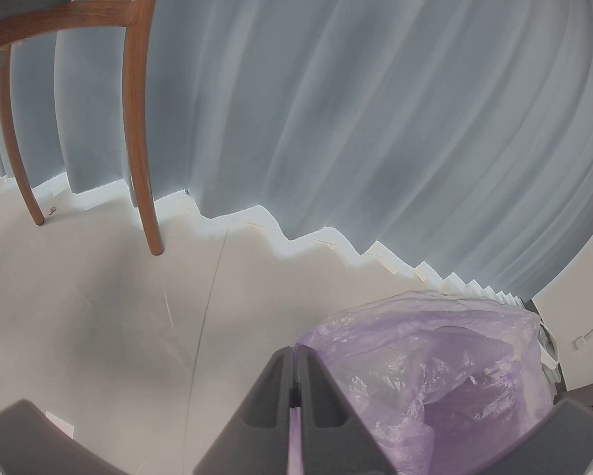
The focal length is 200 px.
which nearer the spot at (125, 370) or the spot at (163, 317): the spot at (125, 370)
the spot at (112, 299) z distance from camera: 25 cm
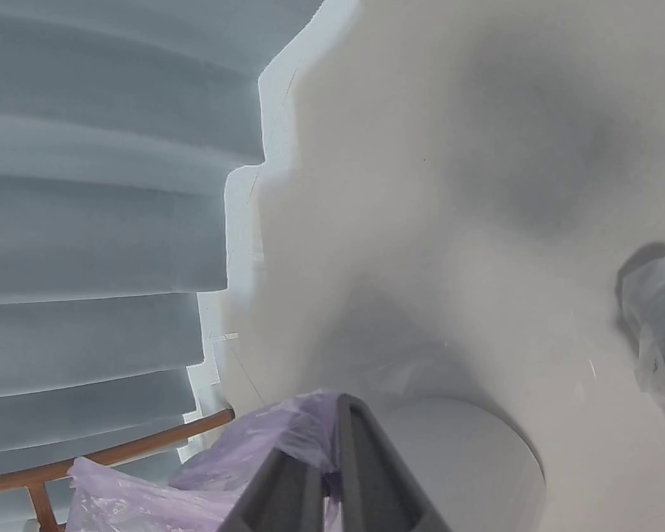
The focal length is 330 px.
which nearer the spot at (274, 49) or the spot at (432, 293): the spot at (432, 293)
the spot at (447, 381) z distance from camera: 30 cm
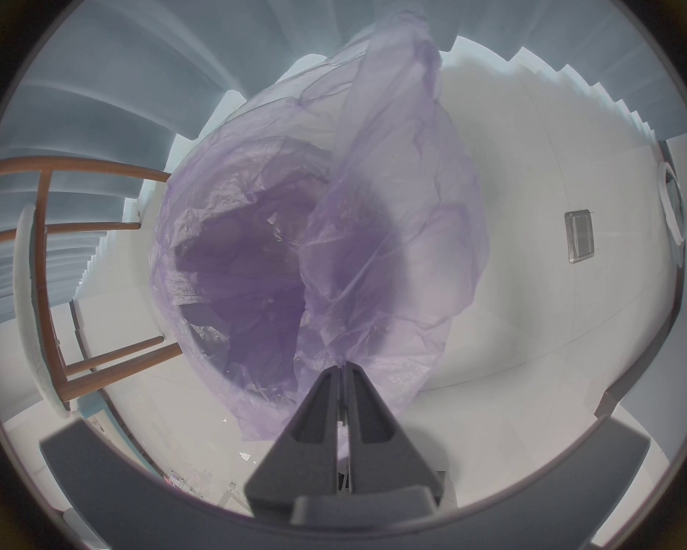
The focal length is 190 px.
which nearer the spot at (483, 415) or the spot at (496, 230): the spot at (496, 230)
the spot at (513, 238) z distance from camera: 30 cm
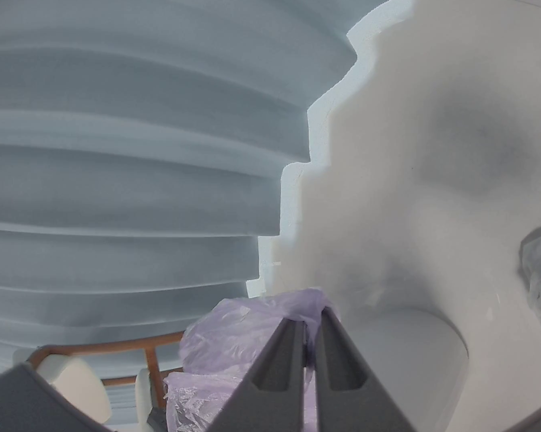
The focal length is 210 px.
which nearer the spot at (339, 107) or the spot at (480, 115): the spot at (480, 115)
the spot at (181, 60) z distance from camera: 28 cm
